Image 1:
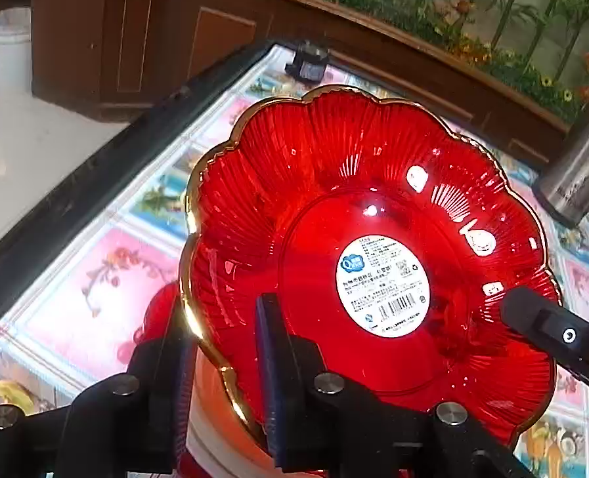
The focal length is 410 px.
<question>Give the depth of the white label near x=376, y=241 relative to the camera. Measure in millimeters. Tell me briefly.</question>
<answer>170mm from the camera.</answer>
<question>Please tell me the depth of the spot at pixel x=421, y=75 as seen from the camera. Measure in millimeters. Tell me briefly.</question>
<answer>The camera is 1316mm from the spot at pixel x=421, y=75.</answer>
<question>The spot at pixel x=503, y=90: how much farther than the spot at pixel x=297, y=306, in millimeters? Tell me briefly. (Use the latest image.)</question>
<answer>It's 1122mm deeper.</answer>
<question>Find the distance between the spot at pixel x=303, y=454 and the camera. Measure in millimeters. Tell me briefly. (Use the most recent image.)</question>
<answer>71mm from the camera.</answer>
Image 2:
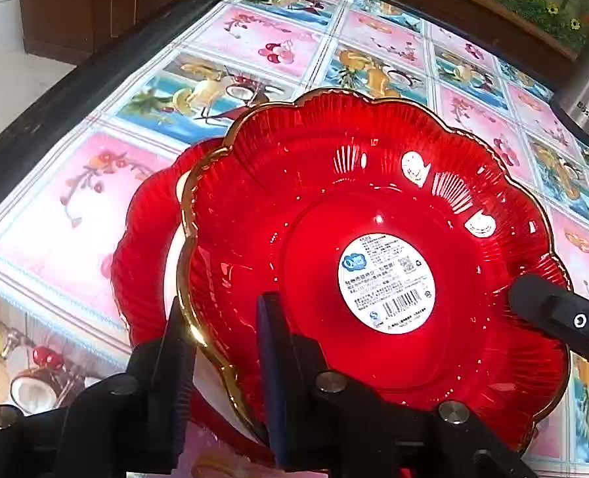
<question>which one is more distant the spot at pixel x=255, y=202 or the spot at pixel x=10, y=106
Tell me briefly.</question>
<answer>The spot at pixel x=10, y=106 is deeper.</answer>
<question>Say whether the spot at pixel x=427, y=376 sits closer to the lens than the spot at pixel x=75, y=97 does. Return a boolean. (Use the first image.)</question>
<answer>true</answer>
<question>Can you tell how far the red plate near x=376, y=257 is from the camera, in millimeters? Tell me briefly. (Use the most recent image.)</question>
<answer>164mm or so.</answer>
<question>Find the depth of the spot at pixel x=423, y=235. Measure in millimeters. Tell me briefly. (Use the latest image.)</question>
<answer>Looks like 176mm.</answer>
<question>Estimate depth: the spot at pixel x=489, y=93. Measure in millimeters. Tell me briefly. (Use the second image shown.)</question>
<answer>Roughly 532mm.</answer>
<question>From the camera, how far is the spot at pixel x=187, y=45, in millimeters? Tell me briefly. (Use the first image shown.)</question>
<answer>Its depth is about 1420mm.</answer>
